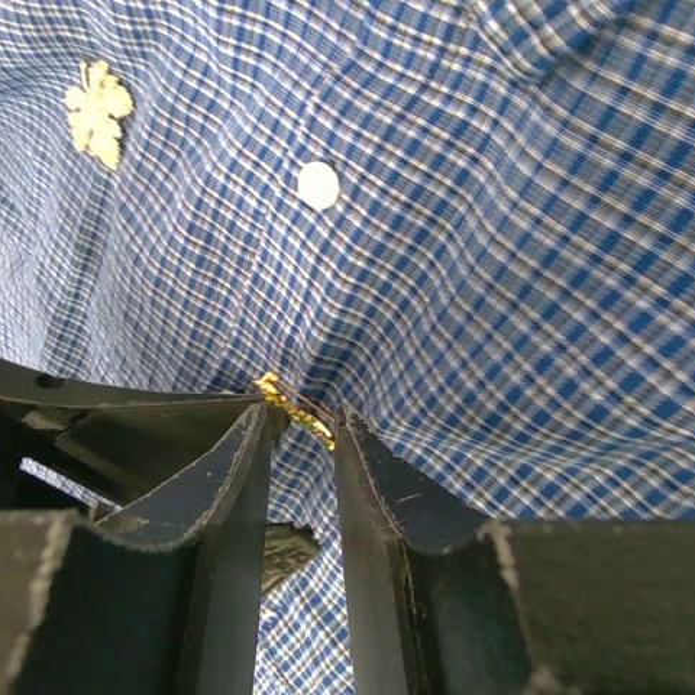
Gust hitting the gold brooch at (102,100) on its centre-facing side: would it move left or right in the photo?
left
If someone looks at this photo as it is, which side, right or left, should they search for the gold brooch?
left
